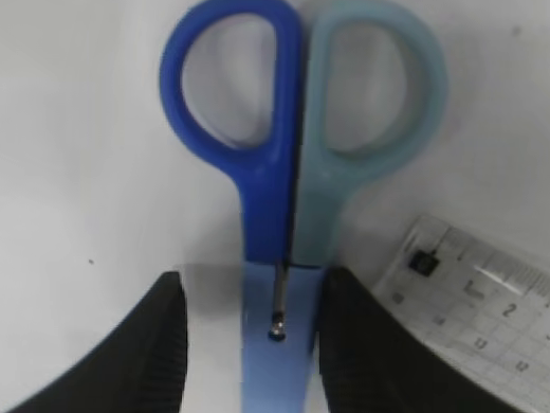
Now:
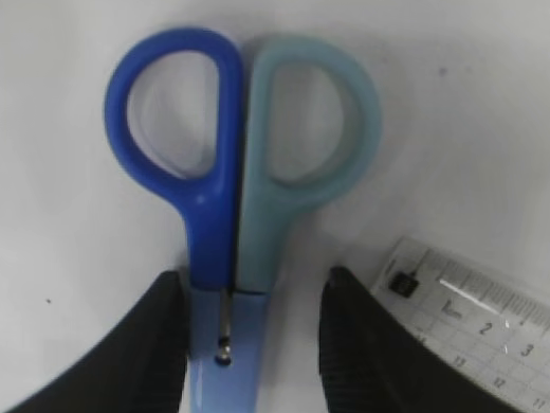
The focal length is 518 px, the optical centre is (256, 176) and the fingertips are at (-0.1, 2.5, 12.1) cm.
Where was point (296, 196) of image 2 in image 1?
[355, 166]
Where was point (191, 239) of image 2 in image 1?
[245, 211]
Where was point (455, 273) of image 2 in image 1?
[477, 252]
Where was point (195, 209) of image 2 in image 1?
[249, 180]
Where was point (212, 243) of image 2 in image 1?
[266, 215]
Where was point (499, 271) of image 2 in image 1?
[527, 251]
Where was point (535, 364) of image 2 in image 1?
out of view
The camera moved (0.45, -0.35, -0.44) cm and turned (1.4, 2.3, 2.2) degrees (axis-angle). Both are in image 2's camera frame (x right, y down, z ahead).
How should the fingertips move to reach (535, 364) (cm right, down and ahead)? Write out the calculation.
In image 1: out of view, so can't triangulate
Depth ≈ 11.9 cm
Right of the camera = (x - centre x) × depth / focal length = (535 - 256) × 11.9 / 518 = 6.4 cm
Down from the camera = (y - centre y) × depth / focal length = (364 - 176) × 11.9 / 518 = 4.3 cm
From the fingertips = (right, down, depth) - fingertips = (6.4, 4.3, 11.9) - (-0.1, 2.5, 12.1) = (6.5, 1.8, -0.2) cm
If I closed now, would that point be between the fingertips? no
